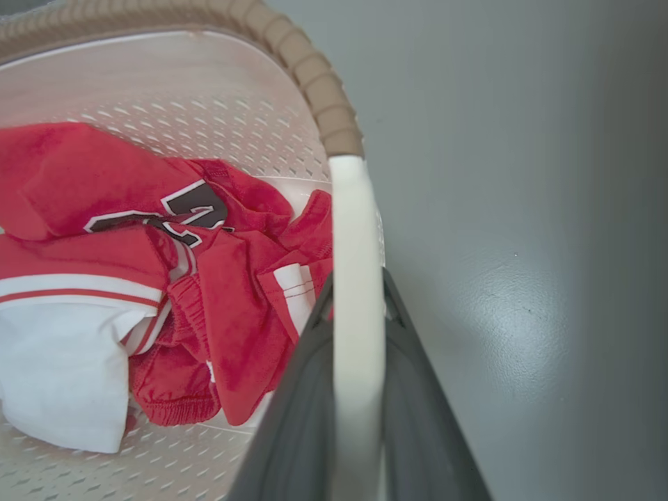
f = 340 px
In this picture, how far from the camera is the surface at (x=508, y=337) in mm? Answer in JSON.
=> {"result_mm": 216}
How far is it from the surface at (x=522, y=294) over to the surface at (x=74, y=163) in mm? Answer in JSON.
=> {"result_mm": 268}
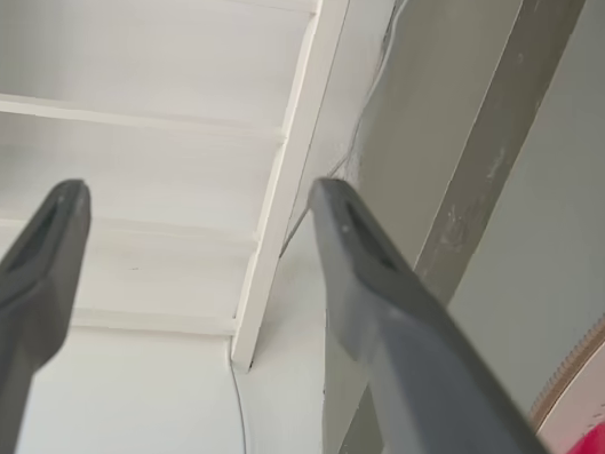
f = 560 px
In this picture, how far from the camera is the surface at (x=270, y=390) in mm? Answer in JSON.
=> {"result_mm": 1083}
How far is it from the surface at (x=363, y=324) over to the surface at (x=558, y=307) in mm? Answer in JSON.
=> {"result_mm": 672}
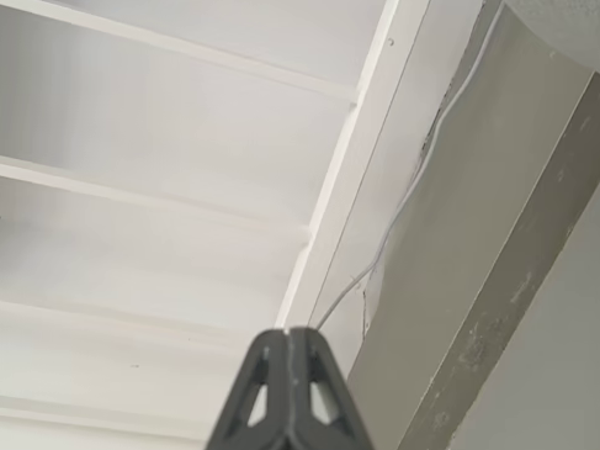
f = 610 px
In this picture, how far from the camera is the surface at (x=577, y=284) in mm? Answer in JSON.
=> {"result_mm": 692}
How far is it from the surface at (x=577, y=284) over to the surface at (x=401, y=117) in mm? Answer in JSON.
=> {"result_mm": 413}
